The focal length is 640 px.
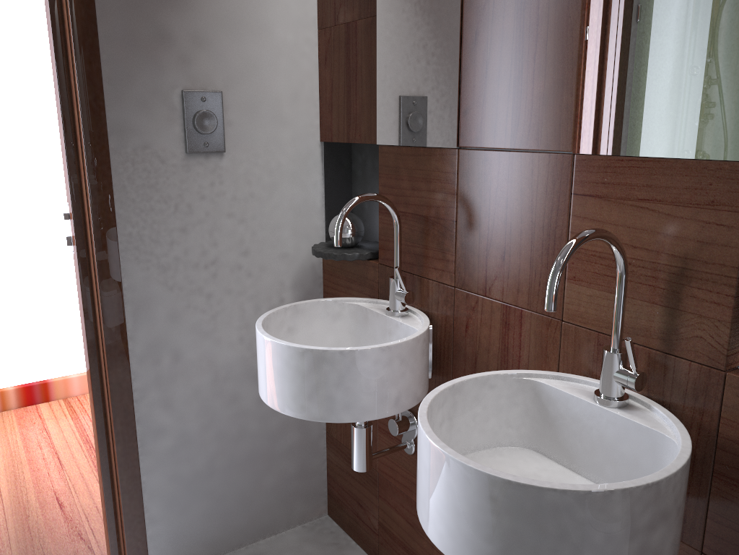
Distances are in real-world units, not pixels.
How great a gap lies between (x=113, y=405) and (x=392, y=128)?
1.05 meters

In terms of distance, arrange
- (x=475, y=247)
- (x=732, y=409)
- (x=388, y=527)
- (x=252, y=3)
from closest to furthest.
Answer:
(x=732, y=409) → (x=475, y=247) → (x=252, y=3) → (x=388, y=527)

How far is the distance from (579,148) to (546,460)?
0.58m

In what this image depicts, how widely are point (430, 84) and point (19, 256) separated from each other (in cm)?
233

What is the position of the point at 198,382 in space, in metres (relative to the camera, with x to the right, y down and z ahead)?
(-0.50, 0.31, 1.86)

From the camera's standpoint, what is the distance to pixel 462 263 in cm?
146

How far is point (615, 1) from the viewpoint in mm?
1050

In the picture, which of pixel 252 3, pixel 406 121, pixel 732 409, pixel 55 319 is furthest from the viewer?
pixel 55 319

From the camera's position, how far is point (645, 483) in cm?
84

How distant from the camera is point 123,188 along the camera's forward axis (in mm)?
1646

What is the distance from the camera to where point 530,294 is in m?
1.30

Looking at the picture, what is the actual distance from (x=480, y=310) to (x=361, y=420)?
36cm

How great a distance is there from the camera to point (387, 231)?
169cm

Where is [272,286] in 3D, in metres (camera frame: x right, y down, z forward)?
(-0.29, 0.03, 1.94)

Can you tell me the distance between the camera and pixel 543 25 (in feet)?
3.88

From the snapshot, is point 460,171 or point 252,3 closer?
point 460,171

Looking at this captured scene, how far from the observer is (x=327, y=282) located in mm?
2010

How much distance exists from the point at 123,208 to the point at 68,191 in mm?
148

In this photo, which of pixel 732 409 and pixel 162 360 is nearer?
pixel 732 409

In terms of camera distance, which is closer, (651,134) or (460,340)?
(651,134)

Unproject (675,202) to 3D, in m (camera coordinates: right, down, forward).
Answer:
(0.49, -0.12, 1.01)

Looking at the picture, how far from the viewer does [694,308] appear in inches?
39.8

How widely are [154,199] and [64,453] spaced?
1.50 meters
